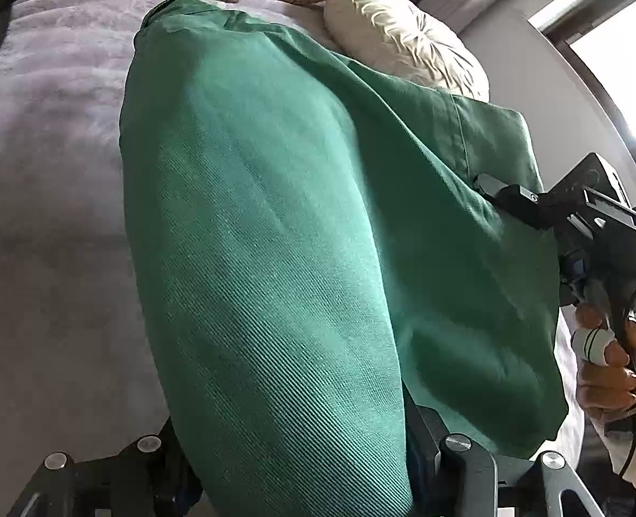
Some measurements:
Give the pixel coordinates of a green garment.
Answer: (278, 258)
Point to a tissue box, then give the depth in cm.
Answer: Not in frame
How much distance separates the camera from pixel (423, 425)?
Answer: ~8 centimetres
how far between pixel (423, 456) and pixel (324, 508)
Answer: ~3 centimetres
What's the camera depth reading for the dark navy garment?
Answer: Dark navy garment not found
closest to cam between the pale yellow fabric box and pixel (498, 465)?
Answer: Pale yellow fabric box not found
what is distance of the cream pillow to the camera
Answer: ~43 centimetres
